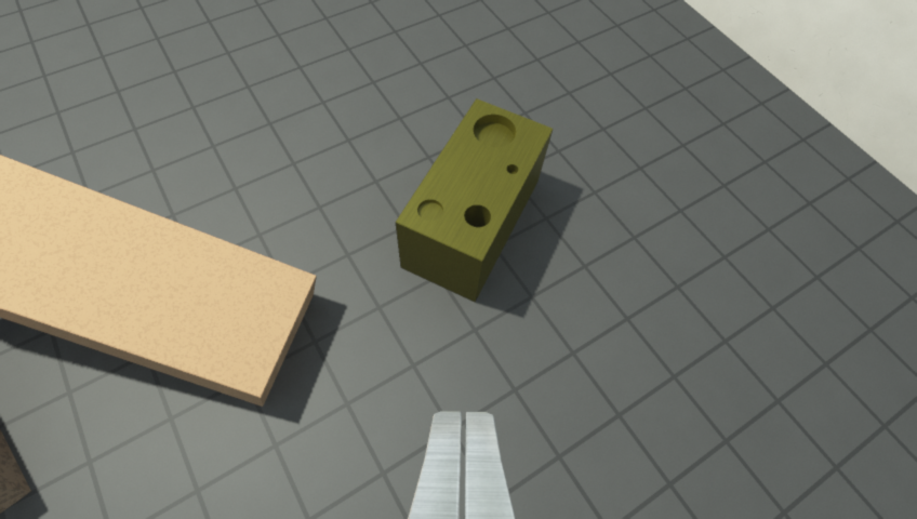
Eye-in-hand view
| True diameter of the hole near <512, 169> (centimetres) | 0.8 cm |
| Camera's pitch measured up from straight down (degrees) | 28 deg |
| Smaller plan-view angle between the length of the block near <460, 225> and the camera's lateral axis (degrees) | 64 deg |
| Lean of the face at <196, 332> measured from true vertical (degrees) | 75 deg |
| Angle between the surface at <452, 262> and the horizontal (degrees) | 90 deg |
